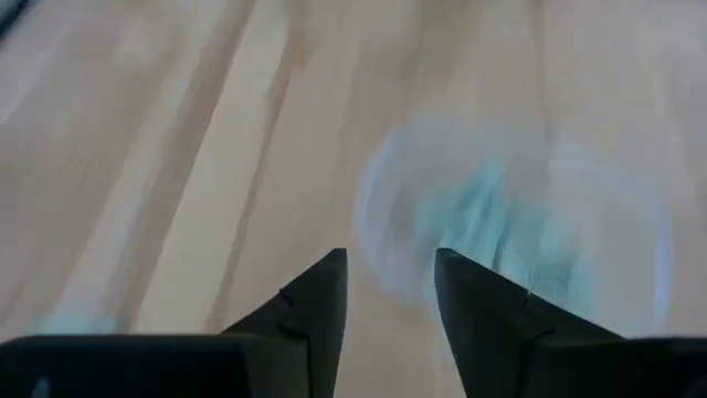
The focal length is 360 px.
[request] Estimate the distance from the camera to the surface at x=645, y=70.
[reply] It's 270 millimeters away.
[request] I want the one farther from the camera, the surface at x=498, y=348 or the surface at x=534, y=18.
[reply] The surface at x=534, y=18 is further away.
[request] Depth check: which is nearer the camera, the surface at x=449, y=262 or the surface at x=13, y=260?
[reply] That would be the surface at x=449, y=262.
[request] What's the distance from my viewpoint to the surface at x=88, y=349?
[reply] Maybe 35 millimeters.
[request] Estimate how far from the lens the surface at x=327, y=201 is.
[reply] Around 224 millimeters.
[request] Estimate, in the real 3D scene, the distance from the surface at x=534, y=18 to the surface at x=645, y=70.
[reply] Estimated: 92 millimeters.
